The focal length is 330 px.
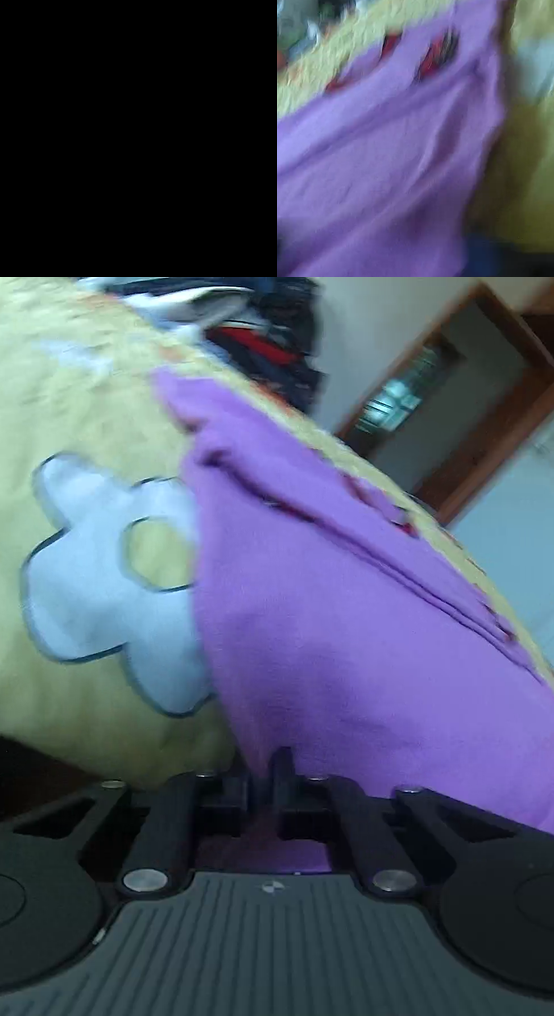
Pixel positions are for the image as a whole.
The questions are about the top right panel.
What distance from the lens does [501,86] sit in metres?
0.20

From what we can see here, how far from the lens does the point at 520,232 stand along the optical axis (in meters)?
0.13

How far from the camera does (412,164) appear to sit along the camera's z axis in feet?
0.72

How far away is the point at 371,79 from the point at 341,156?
13.7 centimetres

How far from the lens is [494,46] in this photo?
0.786 feet

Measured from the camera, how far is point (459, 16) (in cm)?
35.3

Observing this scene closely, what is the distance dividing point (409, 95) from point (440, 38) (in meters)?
0.08

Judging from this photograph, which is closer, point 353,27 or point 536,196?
point 536,196

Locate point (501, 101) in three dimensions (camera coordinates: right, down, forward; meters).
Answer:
(0.051, -0.022, 0.193)

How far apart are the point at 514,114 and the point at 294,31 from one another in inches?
110.83

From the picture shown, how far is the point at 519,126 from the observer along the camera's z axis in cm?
17.7

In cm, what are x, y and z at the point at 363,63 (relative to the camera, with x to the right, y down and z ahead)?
(-7.4, -10.9, 46.8)

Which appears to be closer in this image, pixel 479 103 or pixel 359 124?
pixel 479 103

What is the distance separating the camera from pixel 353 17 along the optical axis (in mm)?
1084

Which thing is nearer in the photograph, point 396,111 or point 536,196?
point 536,196

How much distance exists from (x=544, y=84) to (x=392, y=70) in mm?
219

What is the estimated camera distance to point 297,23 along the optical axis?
2.66 meters
